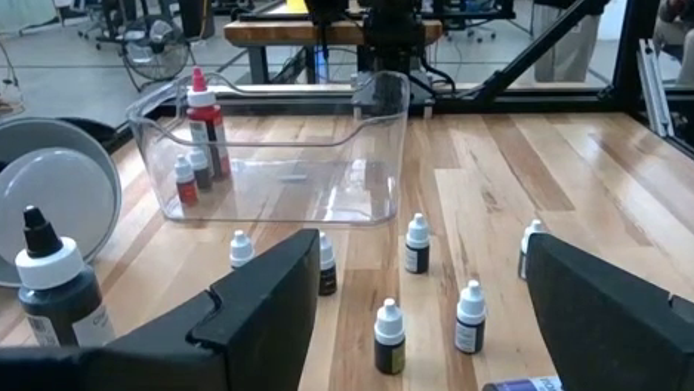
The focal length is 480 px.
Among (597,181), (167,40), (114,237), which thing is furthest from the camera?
(167,40)

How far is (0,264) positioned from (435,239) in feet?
1.118

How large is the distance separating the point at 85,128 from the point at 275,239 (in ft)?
1.164

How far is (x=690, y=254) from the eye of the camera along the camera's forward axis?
0.376m

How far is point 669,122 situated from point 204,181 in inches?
23.54

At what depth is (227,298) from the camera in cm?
7.5

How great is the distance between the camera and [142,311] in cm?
35.6

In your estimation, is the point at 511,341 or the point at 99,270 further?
the point at 99,270

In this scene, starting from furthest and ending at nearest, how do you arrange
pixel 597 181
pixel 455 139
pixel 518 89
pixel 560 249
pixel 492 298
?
pixel 518 89, pixel 455 139, pixel 597 181, pixel 492 298, pixel 560 249

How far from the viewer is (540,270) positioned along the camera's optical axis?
0.312ft

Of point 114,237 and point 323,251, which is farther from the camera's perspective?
point 114,237

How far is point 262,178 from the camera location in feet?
1.438

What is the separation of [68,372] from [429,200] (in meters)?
0.461

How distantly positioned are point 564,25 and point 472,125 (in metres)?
0.208

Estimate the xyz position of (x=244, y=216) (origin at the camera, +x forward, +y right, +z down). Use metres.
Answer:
(0.466, -0.095, 0.020)

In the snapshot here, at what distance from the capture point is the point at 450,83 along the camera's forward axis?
77.4 cm

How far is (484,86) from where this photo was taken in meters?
0.729

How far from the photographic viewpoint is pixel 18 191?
372 mm

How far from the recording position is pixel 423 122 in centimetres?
70.0

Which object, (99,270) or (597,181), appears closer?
(99,270)

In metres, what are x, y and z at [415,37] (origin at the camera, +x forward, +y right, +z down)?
(0.667, 0.098, -0.225)

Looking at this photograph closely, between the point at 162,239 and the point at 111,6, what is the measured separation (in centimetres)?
428.2

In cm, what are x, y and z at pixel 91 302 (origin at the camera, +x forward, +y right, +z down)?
(27.8, -13.9, 5.8)
